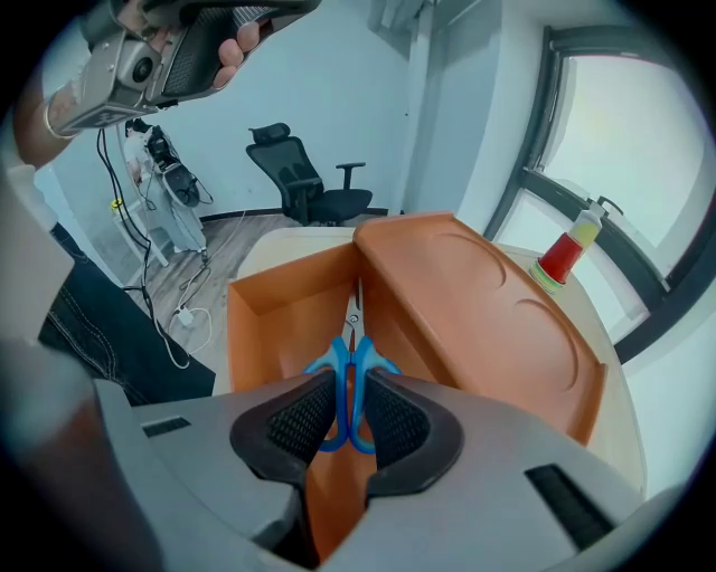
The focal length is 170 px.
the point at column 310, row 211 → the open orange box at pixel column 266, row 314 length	99.0 cm
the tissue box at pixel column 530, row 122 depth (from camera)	Not visible
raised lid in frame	1
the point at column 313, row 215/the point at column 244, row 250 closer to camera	The point at column 313, row 215
